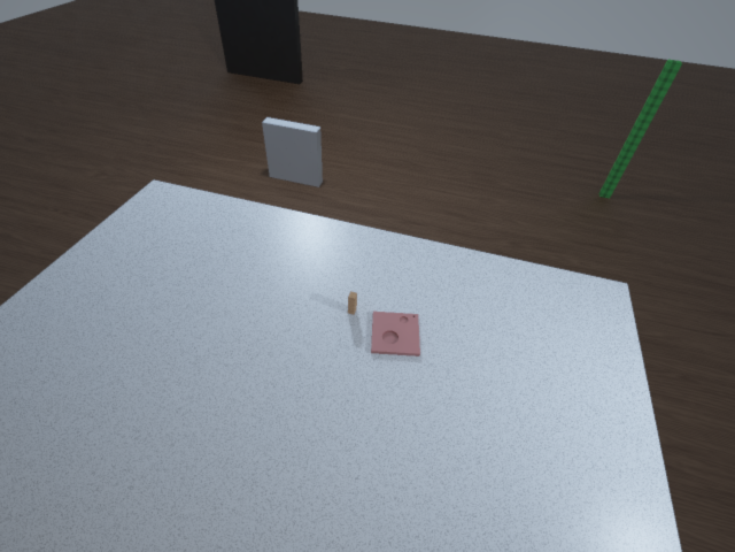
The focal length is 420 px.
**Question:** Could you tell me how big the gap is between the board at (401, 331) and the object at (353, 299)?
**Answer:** 36 millimeters.

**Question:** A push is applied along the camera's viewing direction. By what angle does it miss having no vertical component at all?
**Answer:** 45 degrees.

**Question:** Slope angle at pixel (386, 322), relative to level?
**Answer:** 0 degrees.

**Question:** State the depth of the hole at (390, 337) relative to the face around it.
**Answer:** 6 millimeters.

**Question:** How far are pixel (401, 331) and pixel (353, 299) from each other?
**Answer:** 118 millimeters.

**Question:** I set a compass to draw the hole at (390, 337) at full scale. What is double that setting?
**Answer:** 33 millimeters.

